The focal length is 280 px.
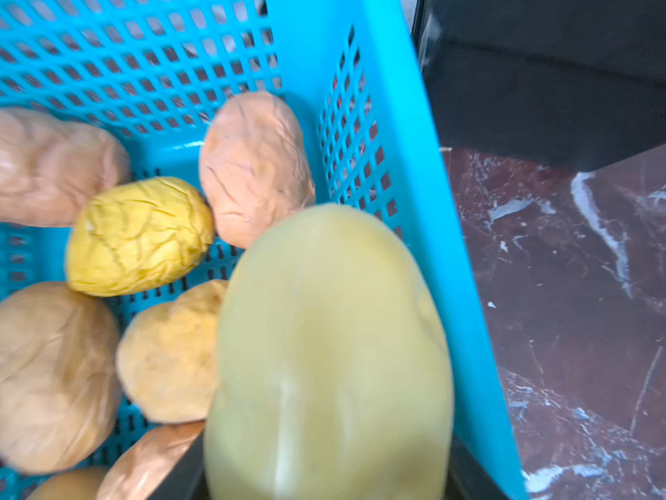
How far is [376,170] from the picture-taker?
0.411 feet

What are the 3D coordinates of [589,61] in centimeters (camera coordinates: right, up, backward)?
(9.4, 6.4, -10.5)

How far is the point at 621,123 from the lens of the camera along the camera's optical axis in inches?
5.65

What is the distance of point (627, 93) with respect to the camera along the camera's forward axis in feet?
0.392

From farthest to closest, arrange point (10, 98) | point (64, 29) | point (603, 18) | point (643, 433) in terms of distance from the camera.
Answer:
1. point (643, 433)
2. point (10, 98)
3. point (64, 29)
4. point (603, 18)

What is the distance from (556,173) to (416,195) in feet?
0.596

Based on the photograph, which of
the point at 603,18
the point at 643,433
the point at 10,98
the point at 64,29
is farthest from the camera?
the point at 643,433

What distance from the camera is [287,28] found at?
0.484 feet

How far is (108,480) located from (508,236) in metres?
0.272

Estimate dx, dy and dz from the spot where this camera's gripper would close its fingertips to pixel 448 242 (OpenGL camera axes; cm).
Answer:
(4.2, 5.2, -0.2)

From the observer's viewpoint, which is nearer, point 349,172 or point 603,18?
point 603,18

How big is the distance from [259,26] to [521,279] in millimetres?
224

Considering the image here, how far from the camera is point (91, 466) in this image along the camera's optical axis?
0.161 m

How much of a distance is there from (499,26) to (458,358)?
0.108 metres

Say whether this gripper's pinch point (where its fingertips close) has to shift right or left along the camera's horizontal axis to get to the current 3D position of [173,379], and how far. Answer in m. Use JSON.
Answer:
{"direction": "left", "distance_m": 0.074}

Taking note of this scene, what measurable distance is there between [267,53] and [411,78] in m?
0.097

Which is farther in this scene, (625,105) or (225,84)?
(225,84)

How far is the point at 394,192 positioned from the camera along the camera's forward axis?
0.113m

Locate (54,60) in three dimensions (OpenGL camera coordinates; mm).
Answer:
(-142, 90, -136)

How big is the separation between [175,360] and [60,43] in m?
0.154

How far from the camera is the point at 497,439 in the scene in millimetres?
89

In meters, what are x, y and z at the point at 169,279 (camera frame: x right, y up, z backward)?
(-0.095, -0.016, -0.160)

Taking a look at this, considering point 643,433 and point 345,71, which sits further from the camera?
point 643,433

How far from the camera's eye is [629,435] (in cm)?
19.3

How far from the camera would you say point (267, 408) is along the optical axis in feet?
0.175

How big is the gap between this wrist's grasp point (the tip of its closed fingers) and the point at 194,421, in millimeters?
92

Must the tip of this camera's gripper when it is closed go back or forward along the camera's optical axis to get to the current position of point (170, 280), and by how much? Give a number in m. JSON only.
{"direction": "forward", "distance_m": 0.066}
